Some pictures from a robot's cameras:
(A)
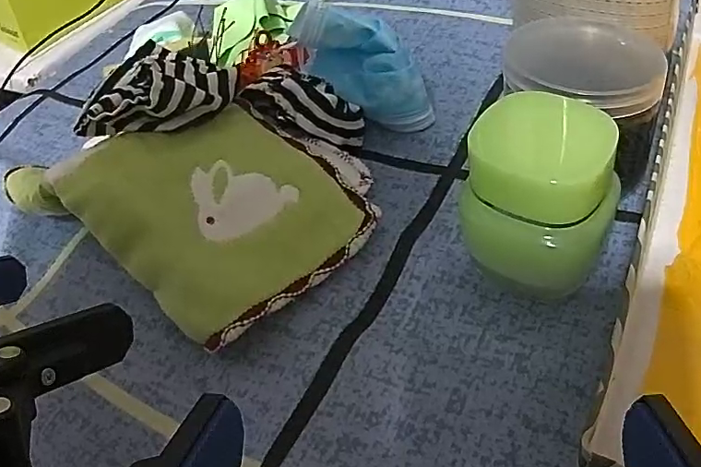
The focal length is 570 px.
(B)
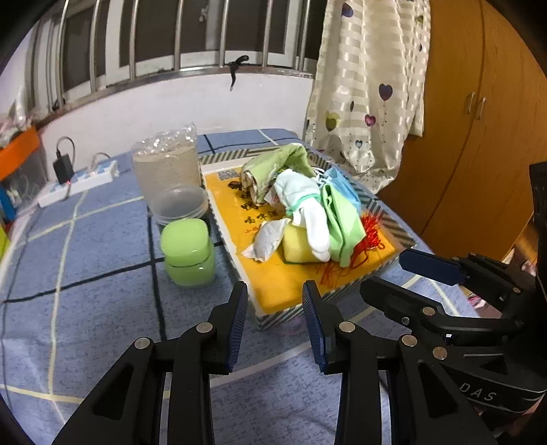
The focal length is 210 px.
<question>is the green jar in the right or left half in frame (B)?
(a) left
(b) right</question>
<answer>(a)</answer>
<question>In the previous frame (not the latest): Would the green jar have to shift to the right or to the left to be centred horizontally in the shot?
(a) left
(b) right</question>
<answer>(a)</answer>
